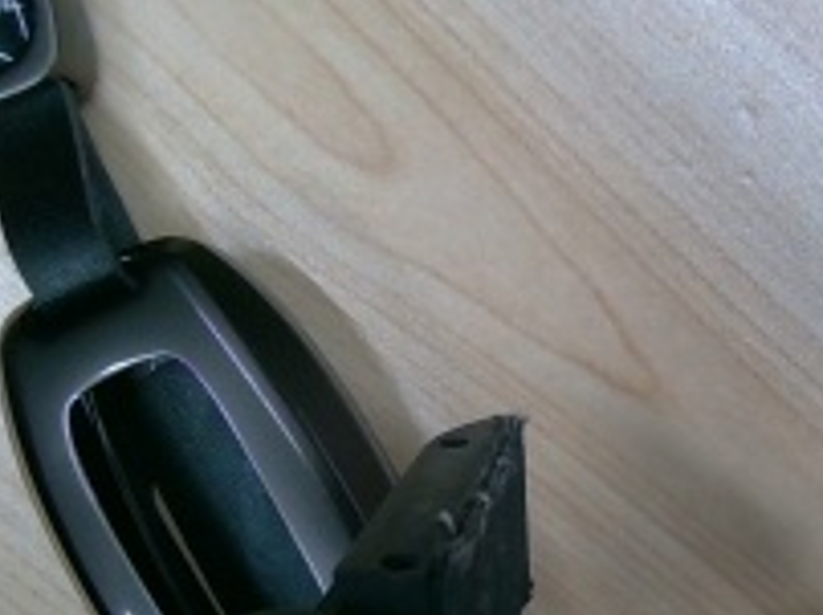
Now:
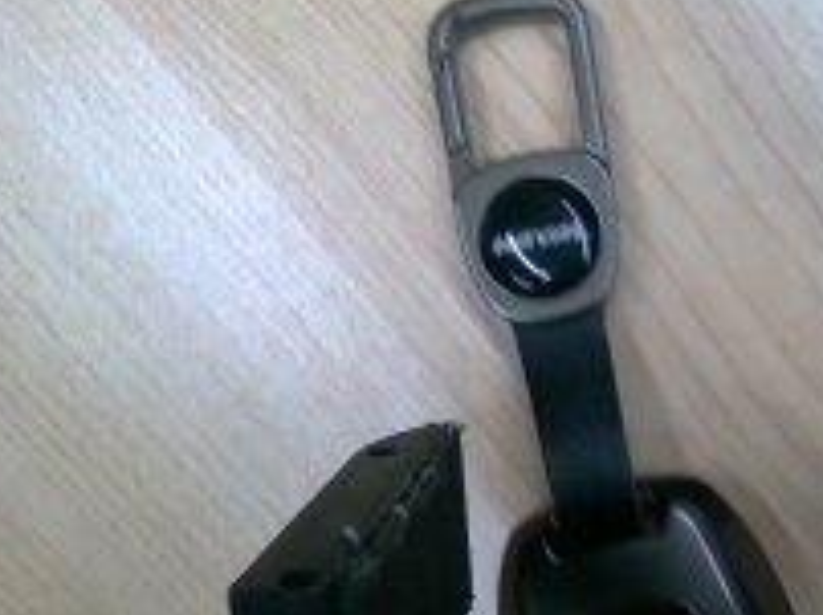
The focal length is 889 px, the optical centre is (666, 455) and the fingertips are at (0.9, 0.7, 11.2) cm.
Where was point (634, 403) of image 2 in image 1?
[127, 178]
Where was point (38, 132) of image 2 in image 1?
out of view
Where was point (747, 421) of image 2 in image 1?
[261, 189]
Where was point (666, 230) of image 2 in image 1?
[140, 11]
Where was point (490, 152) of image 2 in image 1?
out of view
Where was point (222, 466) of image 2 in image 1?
out of view
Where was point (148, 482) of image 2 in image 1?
out of view
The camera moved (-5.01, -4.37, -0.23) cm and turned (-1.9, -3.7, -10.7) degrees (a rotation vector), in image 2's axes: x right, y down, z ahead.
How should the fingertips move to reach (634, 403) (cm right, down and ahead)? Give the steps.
Match in image 1: (127, 178)
Lens distortion: small
Corrected for the turn = (127, 178) rotated by (1.9, 3.7, 10.7) degrees = (257, 67)
Shift in x = 257 - 634 = -377 px
Pixels from centre = 257 - 666 = -409 px
Depth = (focal length * move right - pixels from centre * move ahead) / shift = (889 * (-5.01) - (-409) * (-0.23)) / (-377) = (-4453.89 - 94.07) / (-377) = -4547.96 / (-377) = 12.1 cm
Right of the camera = (x - centre x) * depth / focal length = (634 - 666) * 12.1 / 889 = -0.4 cm
Down from the camera = (y - centre y) * depth / focal length = (403 - 455) * 12.1 / 889 = -0.7 cm
From the fingertips = (right, down, depth) - fingertips = (-0.4, -0.7, 12.1) - (0.9, 0.7, 11.2) = (-1.3, -1.4, 0.9) cm
Between the fingers? maybe
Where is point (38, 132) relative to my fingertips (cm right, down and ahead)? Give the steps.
Match in image 1: out of view, so can't triangulate
Depth: about 11.9 cm
Right of the camera = (x - centre x) * depth / focal length = (38 - 666) * 11.9 / 889 = -8.4 cm
Down from the camera = (y - centre y) * depth / focal length = (132 - 455) * 11.9 / 889 = -4.3 cm
From the fingertips = (right, down, depth) - fingertips = (-8.4, -4.3, 11.9) - (0.9, 0.7, 11.2) = (-9.3, -5.0, 0.7) cm
Between the fingers? no
